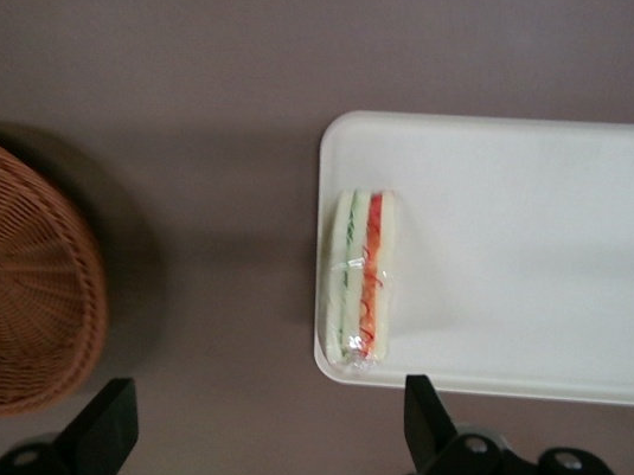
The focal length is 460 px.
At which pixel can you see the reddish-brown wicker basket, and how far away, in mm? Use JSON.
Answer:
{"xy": [7, 273], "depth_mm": 446}

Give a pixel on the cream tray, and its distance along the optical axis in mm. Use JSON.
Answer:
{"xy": [540, 248], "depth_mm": 393}

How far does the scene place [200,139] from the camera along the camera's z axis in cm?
39.5

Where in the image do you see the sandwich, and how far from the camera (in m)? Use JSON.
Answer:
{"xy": [362, 277], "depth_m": 0.360}

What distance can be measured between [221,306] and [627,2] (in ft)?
1.371

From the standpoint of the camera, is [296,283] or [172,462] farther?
[172,462]

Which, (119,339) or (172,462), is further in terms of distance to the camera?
(172,462)

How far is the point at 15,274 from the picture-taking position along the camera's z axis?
1.463 feet

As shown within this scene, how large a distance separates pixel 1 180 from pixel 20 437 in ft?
1.069

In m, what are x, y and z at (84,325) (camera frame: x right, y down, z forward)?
(-0.204, 0.077, 0.410)

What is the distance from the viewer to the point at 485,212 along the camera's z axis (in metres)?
0.387

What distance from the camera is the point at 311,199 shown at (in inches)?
15.88

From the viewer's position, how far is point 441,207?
39.0 cm

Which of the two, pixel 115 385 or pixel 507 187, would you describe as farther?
pixel 507 187

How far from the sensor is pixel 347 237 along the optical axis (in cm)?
37.4

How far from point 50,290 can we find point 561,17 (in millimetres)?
501

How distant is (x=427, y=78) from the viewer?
0.356 m

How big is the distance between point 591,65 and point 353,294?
0.252m

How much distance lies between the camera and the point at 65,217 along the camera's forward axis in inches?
14.95

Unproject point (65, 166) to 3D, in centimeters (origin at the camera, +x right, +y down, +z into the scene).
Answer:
(-22.6, -6.4, 41.7)
